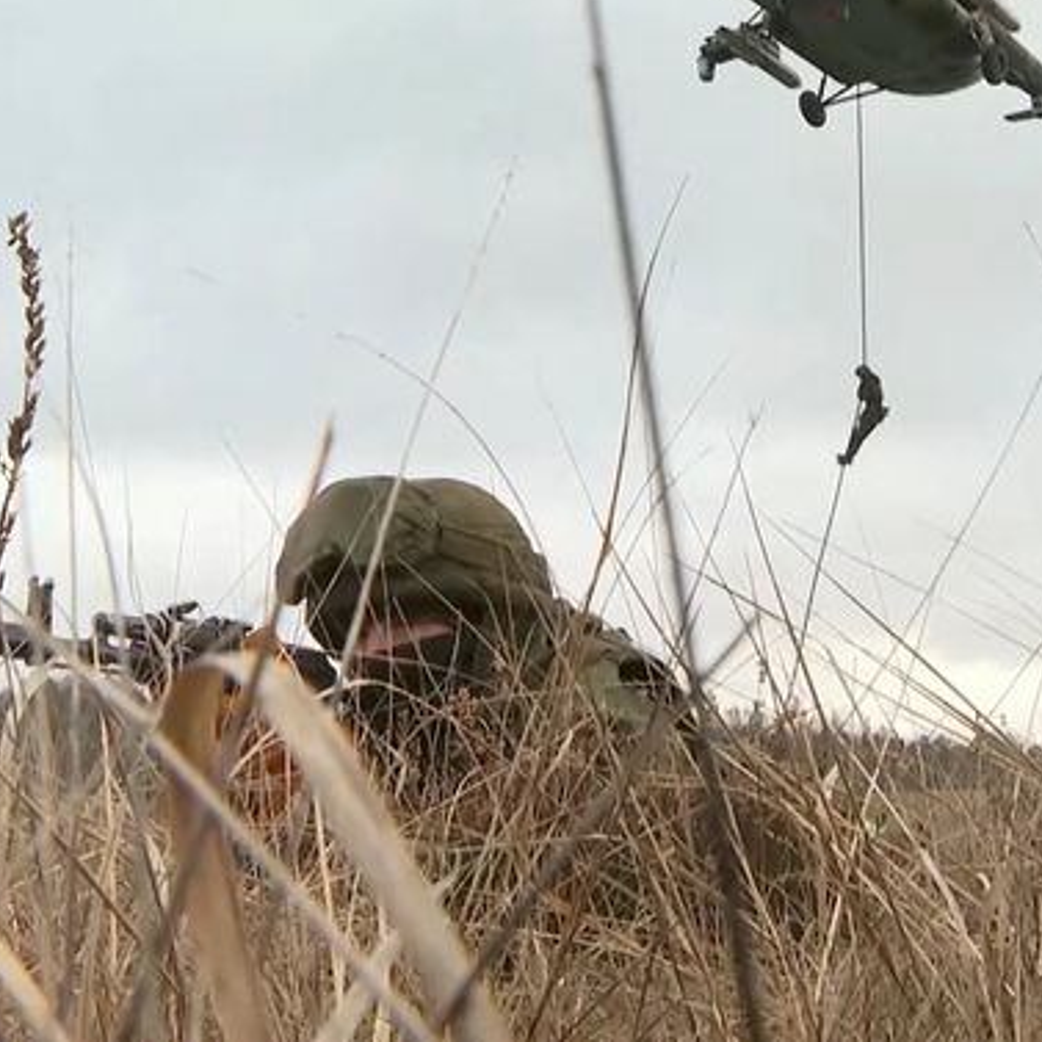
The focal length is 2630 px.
The military helmet located at (413,556) sits nine feet from the camera.
From the look of it, the soldier in grass located at (451,617) is nine feet from the camera.
From the viewpoint of this photo, pixel (471,573) is nine feet away.
The estimated depth of pixel (482,534) from the camera is nine feet.
